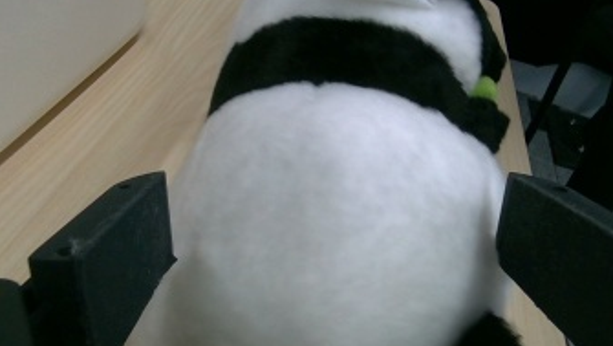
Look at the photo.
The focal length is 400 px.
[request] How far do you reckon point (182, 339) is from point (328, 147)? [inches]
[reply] 2.8 in
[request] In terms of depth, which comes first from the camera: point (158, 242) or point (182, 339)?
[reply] Point (158, 242) is in front.
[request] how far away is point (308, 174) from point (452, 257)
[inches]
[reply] 1.9 in or so.
